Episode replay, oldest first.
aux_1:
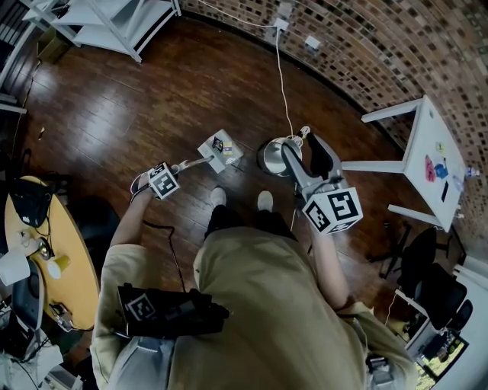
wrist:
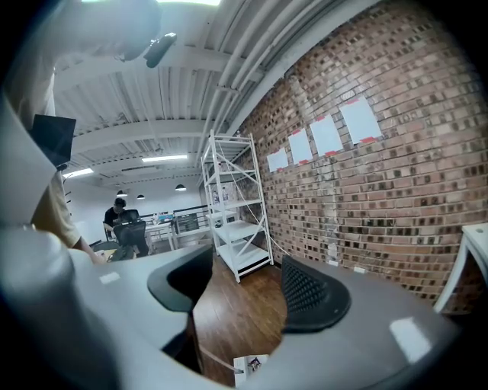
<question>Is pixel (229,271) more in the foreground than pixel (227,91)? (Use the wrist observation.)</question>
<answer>No</answer>
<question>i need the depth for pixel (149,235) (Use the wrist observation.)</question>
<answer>2.4 m</answer>
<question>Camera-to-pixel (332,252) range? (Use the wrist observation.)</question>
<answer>0.8 m</answer>
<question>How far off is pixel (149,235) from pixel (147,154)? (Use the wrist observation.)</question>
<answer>2.6 m</answer>
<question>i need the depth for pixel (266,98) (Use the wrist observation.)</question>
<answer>1.2 m</answer>
